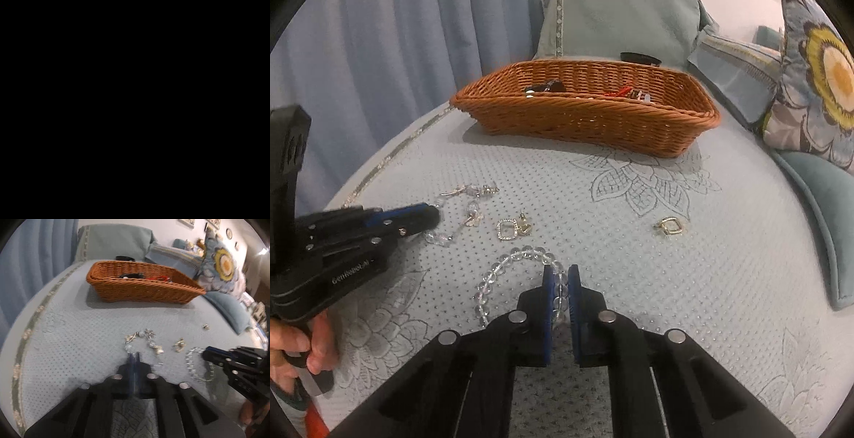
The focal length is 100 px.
- what is distance of the brown wicker basket near <138, 289> to the camera
Report lengths in centimetres. A rough figure will do.
- Approximately 19 cm
- what is distance of the point at <94, 389> to the camera
Report lengths in centimetres. A rough figure will do.
- Approximately 6 cm
- what is distance of the square gold earring near <179, 345> to the camera
Report lengths in centimetres. A rough figure will do.
- Approximately 16 cm
